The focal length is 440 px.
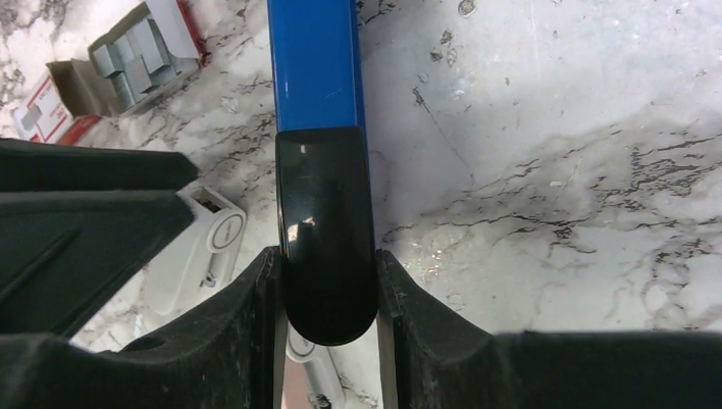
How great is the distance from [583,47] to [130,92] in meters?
0.218

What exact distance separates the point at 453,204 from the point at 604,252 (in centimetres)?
5.5

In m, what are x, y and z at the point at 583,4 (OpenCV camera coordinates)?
(0.069, -0.062, 0.138)

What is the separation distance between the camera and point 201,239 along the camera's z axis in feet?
0.712

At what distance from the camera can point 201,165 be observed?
9.40 inches

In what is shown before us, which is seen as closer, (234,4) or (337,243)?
(337,243)

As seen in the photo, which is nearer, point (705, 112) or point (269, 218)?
point (705, 112)

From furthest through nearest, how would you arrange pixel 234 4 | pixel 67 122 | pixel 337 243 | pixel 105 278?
pixel 67 122, pixel 234 4, pixel 105 278, pixel 337 243

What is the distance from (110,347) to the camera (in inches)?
13.58

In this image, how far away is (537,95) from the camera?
0.151 meters

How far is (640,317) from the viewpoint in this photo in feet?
0.509

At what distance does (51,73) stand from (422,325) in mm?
275

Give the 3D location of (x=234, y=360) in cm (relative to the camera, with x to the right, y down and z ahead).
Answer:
(-2.3, 2.9, 8.1)

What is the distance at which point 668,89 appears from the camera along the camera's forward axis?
0.134m

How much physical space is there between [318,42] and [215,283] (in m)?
0.164

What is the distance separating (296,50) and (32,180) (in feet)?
0.418

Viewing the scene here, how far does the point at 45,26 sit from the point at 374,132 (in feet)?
0.787

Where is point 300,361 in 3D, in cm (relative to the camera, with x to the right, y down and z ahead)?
(-3.0, 7.8, 21.8)

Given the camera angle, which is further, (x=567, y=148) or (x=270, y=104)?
(x=270, y=104)

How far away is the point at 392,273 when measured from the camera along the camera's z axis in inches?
4.64

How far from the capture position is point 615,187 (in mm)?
148

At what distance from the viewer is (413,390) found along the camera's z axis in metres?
0.074

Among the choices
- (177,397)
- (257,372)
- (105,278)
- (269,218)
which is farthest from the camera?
(269,218)
